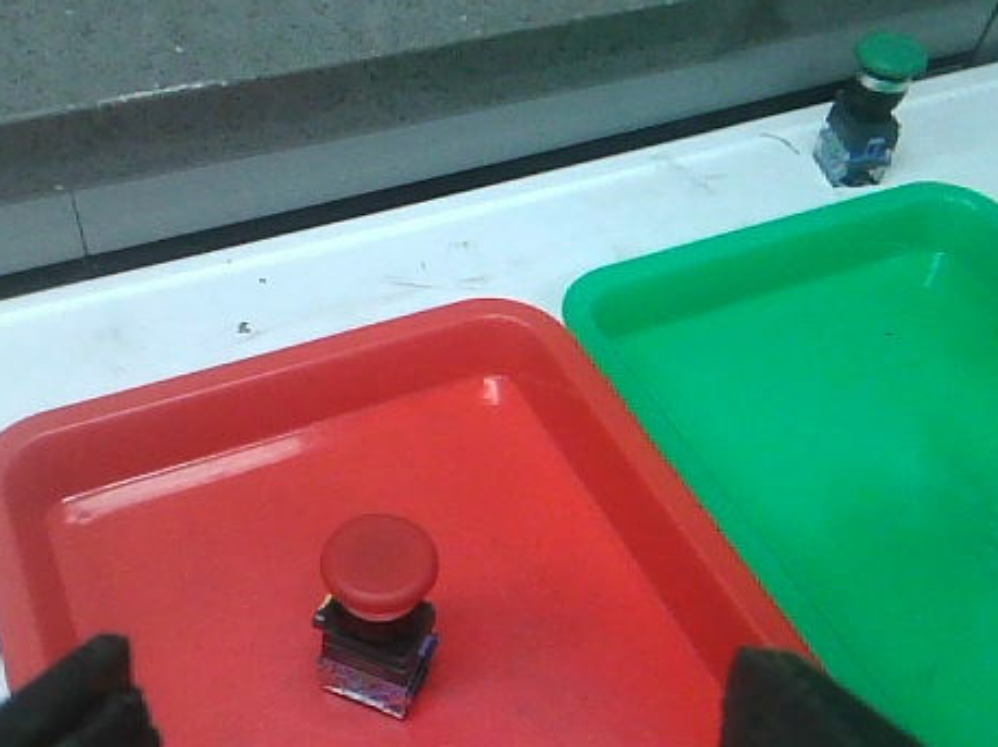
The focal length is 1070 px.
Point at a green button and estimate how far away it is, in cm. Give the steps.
Position in the image: (887, 53)
Edge pixels: (857, 56), (927, 56)
Size in the image = 927 - 857 = 70 px
Real size ≈ 3.7 cm
Distance = focal length * real size / size in the image = 1070 * 3.7 / 70 = 56.6 cm
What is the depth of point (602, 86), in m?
0.589
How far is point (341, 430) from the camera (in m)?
0.477
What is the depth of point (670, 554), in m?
0.419
